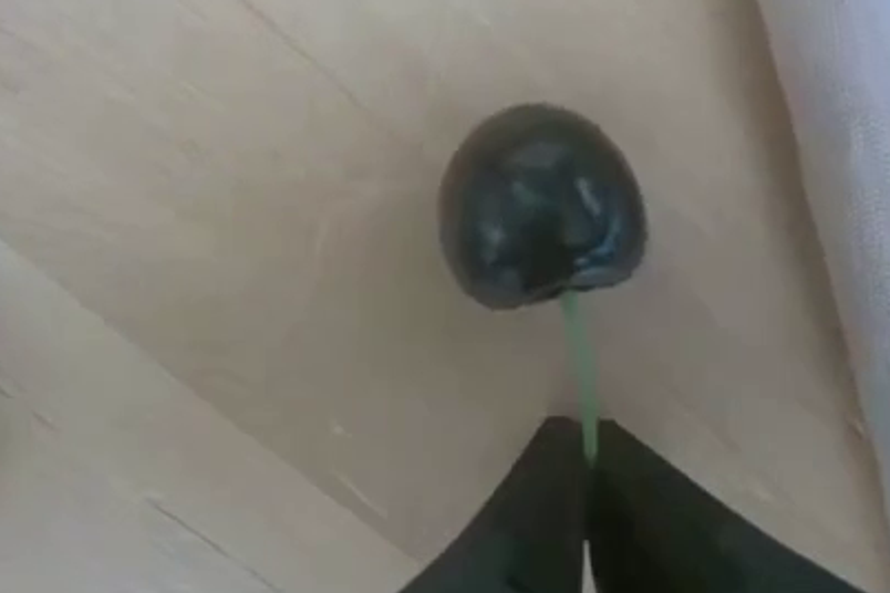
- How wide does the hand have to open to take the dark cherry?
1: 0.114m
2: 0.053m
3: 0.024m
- 3
